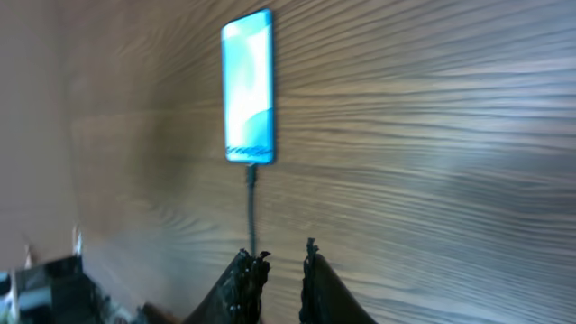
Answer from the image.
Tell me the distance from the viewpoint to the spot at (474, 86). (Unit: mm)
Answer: 192
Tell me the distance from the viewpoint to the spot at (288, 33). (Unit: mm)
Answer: 285
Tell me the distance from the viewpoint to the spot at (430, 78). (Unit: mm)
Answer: 209
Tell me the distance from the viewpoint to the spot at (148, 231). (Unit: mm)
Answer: 527
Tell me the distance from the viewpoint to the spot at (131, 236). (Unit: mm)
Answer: 578
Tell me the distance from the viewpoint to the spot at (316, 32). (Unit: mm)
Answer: 264
